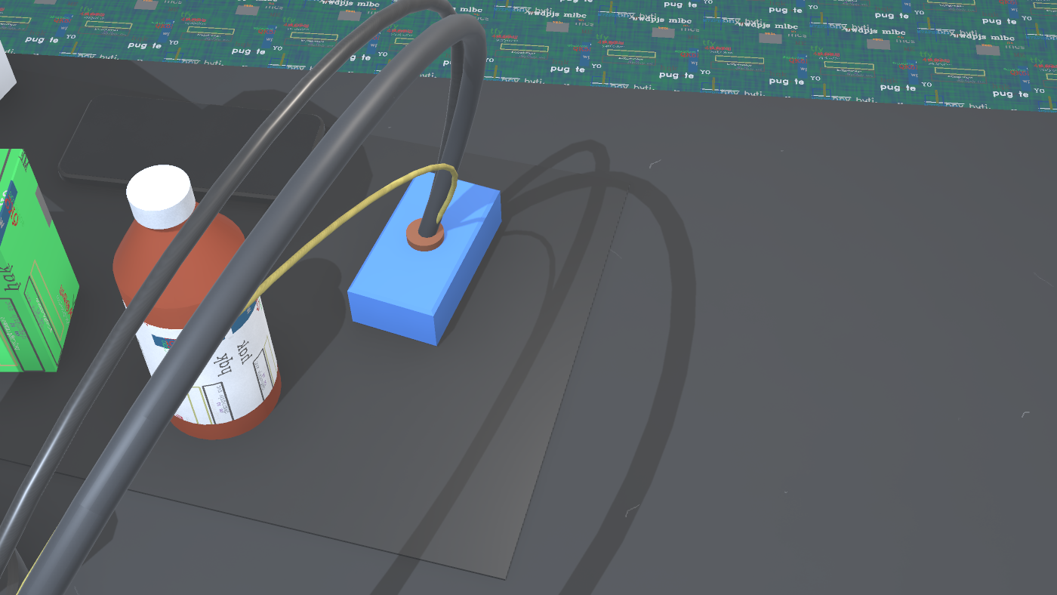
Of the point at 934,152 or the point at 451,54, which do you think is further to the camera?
the point at 934,152

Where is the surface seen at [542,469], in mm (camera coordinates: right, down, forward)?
(8, 93, 780)

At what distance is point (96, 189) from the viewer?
0.915m

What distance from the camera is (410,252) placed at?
32.89 inches

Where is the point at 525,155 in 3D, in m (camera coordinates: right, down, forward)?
(-0.002, -0.092, 0.930)

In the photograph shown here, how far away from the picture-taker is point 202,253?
2.303 ft

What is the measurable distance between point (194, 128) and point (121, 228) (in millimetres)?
86

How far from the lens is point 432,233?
0.834 meters

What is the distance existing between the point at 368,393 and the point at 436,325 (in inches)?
2.13

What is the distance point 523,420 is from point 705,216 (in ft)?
0.620

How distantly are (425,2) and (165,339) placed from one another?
8.62 inches

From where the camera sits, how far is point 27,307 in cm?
78.0

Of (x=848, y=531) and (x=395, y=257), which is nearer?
(x=848, y=531)

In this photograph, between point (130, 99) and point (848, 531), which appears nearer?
point (848, 531)

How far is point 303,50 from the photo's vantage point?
2.356 meters

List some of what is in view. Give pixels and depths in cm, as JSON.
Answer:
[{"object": "bottle", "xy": [246, 348], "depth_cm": 75.2}]

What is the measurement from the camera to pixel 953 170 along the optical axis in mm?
915

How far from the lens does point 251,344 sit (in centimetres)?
75.5
